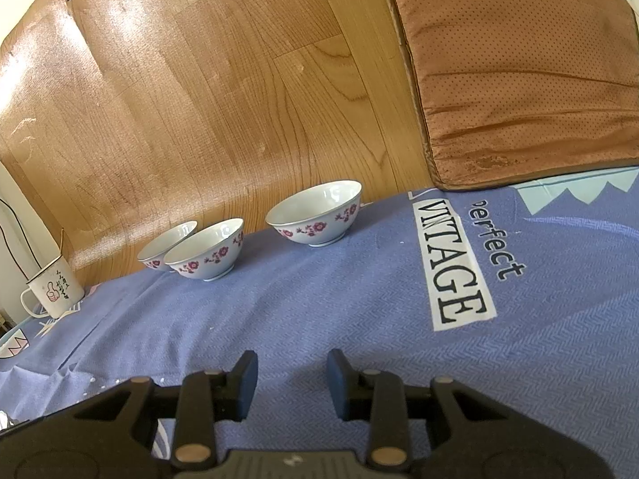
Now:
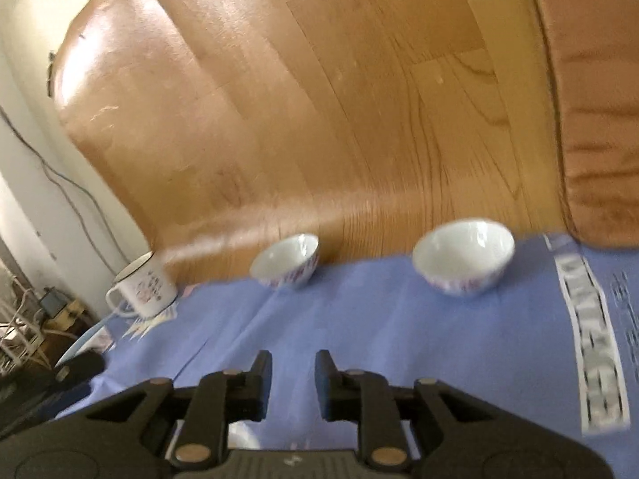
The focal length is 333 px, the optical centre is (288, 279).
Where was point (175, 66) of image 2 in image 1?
[83, 79]
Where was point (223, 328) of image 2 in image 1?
[114, 309]
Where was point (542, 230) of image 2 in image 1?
[408, 188]
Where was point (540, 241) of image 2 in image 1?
[403, 195]
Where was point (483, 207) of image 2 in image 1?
[349, 177]
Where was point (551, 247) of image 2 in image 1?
[412, 197]
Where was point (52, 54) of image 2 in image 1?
out of view
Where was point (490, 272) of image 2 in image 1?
[334, 214]
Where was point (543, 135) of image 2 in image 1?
[403, 104]
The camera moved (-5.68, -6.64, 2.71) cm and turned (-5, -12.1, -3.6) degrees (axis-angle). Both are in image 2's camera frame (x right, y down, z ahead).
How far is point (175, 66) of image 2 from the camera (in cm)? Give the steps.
In image 1: (83, 79)
Lens distortion: too large to triangulate
Depth: about 36.5 cm
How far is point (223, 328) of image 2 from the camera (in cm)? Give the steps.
In image 1: (114, 309)
Lens distortion: too large to triangulate
Depth: about 38.5 cm
